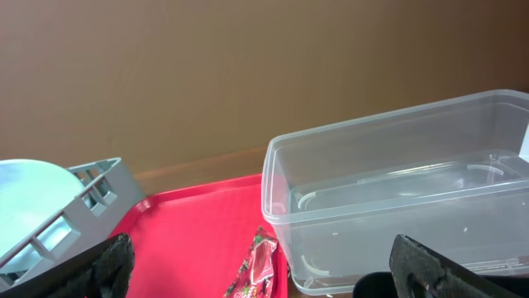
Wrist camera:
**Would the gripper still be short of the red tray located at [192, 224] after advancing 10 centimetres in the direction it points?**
yes

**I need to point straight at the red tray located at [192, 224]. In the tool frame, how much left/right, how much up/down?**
left by 11.4 centimetres, then down by 22.0 centimetres

